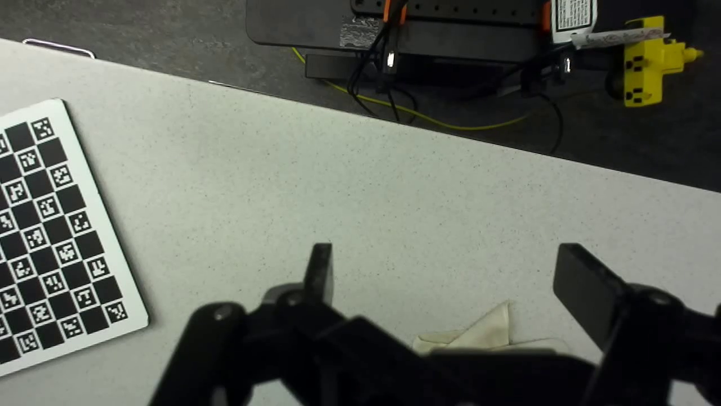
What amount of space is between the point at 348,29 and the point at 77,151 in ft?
1.248

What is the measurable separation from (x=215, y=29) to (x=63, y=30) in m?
0.497

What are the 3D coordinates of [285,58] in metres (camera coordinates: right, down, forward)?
(-0.248, -0.479, 1.359)

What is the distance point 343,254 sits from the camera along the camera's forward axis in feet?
1.772

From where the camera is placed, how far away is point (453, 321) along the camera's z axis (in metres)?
0.547

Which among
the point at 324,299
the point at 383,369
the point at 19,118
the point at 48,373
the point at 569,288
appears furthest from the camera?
the point at 48,373

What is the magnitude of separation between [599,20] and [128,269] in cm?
67.2

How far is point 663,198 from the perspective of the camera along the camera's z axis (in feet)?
1.716

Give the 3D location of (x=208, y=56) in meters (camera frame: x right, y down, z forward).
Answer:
(-0.502, -0.487, 1.356)

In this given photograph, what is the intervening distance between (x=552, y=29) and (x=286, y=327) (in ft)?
1.795

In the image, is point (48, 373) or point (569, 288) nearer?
point (569, 288)

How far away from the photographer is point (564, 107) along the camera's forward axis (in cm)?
135.8

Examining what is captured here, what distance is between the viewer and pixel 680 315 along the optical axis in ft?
0.353

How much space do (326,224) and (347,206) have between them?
0.118ft

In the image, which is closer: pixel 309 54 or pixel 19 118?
pixel 19 118

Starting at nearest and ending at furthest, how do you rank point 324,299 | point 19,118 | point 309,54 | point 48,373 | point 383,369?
point 383,369 < point 324,299 < point 19,118 < point 48,373 < point 309,54

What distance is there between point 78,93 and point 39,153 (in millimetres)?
90

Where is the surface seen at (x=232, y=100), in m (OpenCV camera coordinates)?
(-0.160, -0.129, 0.515)

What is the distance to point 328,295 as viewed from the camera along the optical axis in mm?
137

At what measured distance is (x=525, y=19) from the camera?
547 millimetres

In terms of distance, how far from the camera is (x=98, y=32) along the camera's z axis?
1349 millimetres

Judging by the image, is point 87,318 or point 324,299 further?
point 87,318

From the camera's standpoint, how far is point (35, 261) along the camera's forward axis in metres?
0.534
